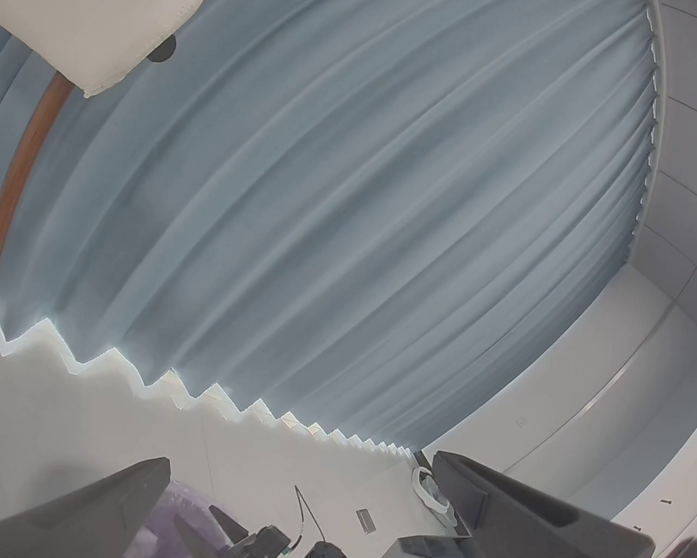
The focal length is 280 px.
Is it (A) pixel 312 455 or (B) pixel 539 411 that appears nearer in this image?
(A) pixel 312 455

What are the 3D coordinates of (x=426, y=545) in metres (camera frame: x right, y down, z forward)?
(0.104, 0.291, 0.235)

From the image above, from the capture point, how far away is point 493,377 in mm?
1954

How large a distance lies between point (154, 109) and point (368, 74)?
1.432ft

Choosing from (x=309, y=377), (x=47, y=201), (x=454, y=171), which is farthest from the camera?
(x=309, y=377)

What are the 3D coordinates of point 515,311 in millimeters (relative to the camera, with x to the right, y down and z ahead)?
(924, 155, 1475)

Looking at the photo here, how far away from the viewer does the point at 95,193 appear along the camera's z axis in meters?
0.397

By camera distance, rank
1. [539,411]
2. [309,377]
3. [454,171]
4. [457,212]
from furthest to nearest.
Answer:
1. [539,411]
2. [309,377]
3. [457,212]
4. [454,171]

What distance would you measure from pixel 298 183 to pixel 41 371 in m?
0.754

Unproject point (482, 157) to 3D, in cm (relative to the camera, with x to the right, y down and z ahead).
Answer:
(42.1, -38.0, 83.8)

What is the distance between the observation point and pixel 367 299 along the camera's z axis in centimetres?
88.2

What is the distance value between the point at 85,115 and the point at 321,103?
452 millimetres

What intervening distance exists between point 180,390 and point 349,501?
36.26 inches

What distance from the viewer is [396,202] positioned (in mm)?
722

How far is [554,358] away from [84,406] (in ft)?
10.036

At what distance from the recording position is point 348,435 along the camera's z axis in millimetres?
1482

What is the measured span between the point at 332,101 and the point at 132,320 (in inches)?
28.58

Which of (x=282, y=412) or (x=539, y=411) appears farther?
(x=539, y=411)

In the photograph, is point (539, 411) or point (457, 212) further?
point (539, 411)

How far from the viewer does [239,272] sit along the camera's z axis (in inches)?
24.19

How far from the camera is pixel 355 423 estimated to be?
1.418 meters

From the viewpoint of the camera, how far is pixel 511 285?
1.283 m

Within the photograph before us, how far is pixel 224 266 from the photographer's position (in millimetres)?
617
